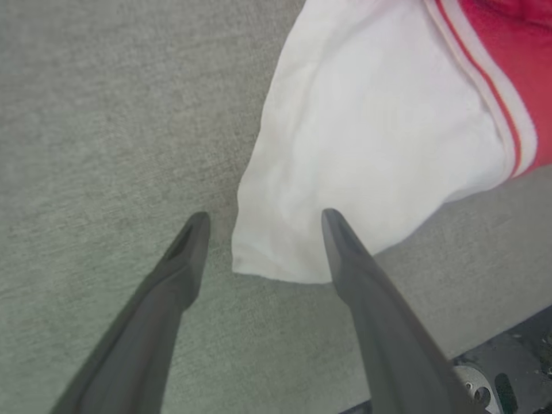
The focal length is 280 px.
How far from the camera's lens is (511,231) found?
131mm

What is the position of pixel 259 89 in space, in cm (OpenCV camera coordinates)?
(-0.7, -4.7, 11.1)

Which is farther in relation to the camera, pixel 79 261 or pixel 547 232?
pixel 547 232

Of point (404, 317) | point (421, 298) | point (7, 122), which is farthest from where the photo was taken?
point (421, 298)

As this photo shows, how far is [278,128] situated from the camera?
0.11 m

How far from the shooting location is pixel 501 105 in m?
0.10

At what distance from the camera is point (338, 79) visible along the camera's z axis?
0.356ft

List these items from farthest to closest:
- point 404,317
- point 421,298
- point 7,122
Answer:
point 421,298, point 7,122, point 404,317

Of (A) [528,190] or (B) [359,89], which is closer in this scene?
(B) [359,89]

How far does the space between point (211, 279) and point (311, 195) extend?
0.170ft

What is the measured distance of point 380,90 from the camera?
109mm

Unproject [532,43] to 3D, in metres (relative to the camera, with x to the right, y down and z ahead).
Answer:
(0.107, -0.068, 0.107)

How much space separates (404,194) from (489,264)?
0.06 meters

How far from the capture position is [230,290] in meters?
0.11

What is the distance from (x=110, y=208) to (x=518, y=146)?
0.508ft

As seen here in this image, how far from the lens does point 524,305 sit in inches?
5.41

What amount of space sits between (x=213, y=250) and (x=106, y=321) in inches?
1.91

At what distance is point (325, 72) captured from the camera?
0.11m

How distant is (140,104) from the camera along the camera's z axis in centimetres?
10.6

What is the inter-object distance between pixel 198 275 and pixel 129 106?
0.07 meters

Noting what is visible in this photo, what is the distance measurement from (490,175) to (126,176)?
5.40 inches

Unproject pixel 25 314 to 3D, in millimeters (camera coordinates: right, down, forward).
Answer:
(-95, 41, 104)

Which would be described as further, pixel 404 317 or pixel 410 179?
pixel 410 179
